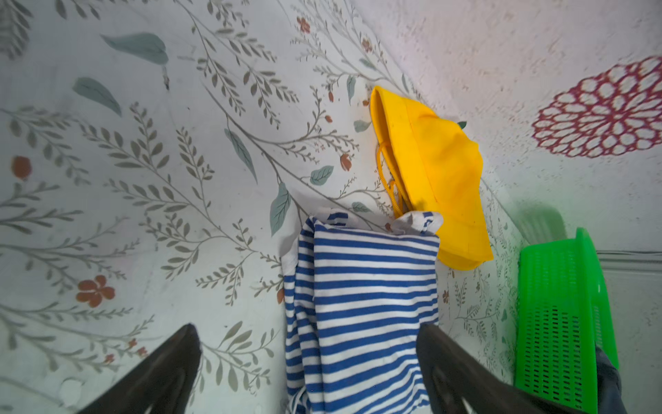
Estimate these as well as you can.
> Okay, pixel (490,170) versus pixel (216,272): which one's closer to the camera? Use a full sentence.
Of pixel (216,272) and pixel (490,170), the one nearer the lens is pixel (216,272).
> Okay, pixel (90,304) versus pixel (266,269): which one's closer to the camera? Use a full sentence.
Of pixel (266,269) and pixel (90,304), the one nearer the lens is pixel (90,304).
> Work out how far pixel (350,326) is from the camera's viewpoint. Use a full sentence.
The photo places pixel (350,326) at a depth of 166 mm.
> Can you tell how far pixel (350,254) is from the camera? Use a full sentence.
From where the picture was taken, pixel (350,254) is about 176 mm away.
